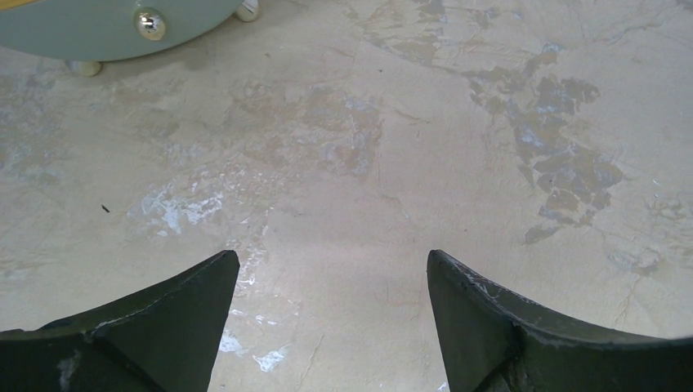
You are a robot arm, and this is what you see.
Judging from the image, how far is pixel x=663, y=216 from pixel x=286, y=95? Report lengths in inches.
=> Approximately 14.1 inches.
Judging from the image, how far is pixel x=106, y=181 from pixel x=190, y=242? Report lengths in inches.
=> Approximately 3.6 inches.
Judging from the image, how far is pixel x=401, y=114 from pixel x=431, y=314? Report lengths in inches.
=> Approximately 7.0 inches.
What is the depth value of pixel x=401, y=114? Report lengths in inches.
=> Approximately 12.8 inches.
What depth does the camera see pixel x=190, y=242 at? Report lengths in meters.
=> Approximately 0.293 meters.
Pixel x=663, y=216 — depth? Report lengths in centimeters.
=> Approximately 31.3 centimeters.
